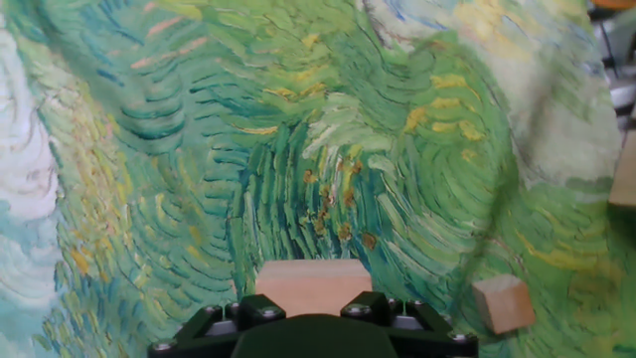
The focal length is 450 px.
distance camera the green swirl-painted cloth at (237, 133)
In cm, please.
Estimated at 35.0 centimeters.

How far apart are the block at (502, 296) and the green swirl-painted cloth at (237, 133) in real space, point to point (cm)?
Just about 23.1 centimeters.

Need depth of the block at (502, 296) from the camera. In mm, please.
The camera is 324 millimeters from the block at (502, 296).

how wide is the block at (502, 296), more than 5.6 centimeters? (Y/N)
N

